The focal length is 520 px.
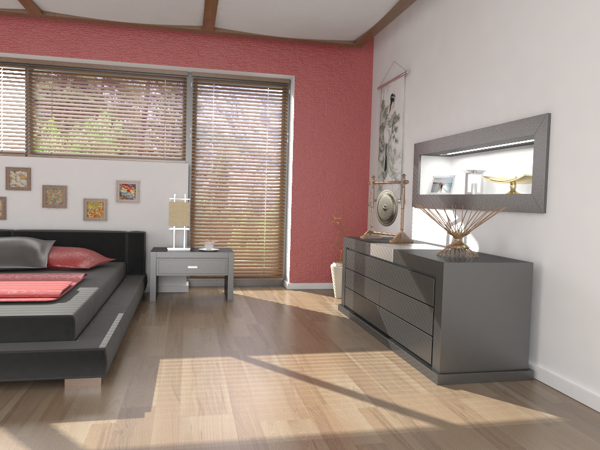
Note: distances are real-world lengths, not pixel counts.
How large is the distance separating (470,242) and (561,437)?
154 centimetres

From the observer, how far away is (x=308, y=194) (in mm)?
5166

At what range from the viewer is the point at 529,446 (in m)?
1.94

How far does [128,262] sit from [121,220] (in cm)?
42

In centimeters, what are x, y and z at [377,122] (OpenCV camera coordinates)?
(76, -101, 509)

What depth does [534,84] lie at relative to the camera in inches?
109

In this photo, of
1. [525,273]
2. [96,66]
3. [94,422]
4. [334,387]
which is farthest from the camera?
[96,66]

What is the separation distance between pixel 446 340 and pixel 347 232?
275cm

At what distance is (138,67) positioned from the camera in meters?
4.91

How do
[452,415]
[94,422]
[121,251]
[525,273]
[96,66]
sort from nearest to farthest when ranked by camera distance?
[94,422]
[452,415]
[525,273]
[121,251]
[96,66]

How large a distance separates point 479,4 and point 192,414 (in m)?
2.95

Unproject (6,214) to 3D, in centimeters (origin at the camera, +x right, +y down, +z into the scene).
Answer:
(-255, -9, 451)

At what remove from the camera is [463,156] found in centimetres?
396

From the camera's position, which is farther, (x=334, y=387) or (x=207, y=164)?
(x=207, y=164)

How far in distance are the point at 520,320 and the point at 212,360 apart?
164 centimetres

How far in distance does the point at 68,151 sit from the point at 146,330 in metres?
2.33

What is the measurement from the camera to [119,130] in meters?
4.92

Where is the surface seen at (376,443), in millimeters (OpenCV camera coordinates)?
(283, 811, 1926)

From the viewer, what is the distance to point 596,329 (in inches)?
91.7

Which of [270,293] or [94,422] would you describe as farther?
[270,293]

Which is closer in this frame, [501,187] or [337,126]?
[501,187]

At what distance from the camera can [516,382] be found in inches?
104

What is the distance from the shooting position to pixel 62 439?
1.89 meters
